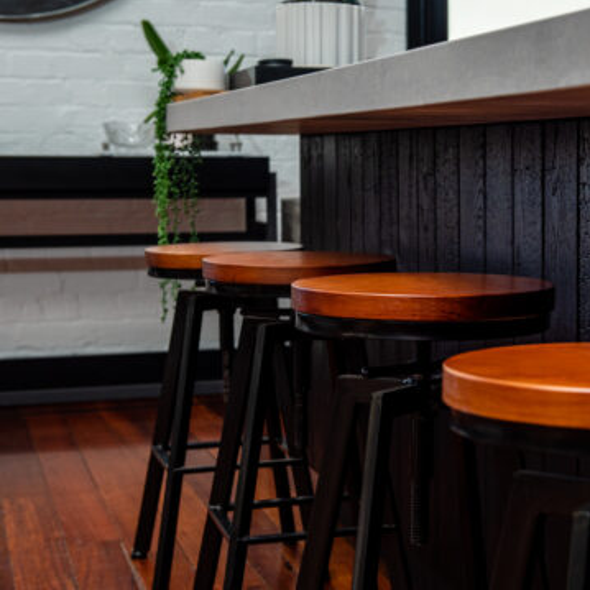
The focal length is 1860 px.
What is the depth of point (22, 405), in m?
4.551
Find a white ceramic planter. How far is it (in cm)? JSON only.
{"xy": [321, 33], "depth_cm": 359.6}
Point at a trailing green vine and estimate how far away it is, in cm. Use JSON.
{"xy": [171, 161], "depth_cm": 403.7}
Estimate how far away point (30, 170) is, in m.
4.053
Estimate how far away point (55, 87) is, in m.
4.535
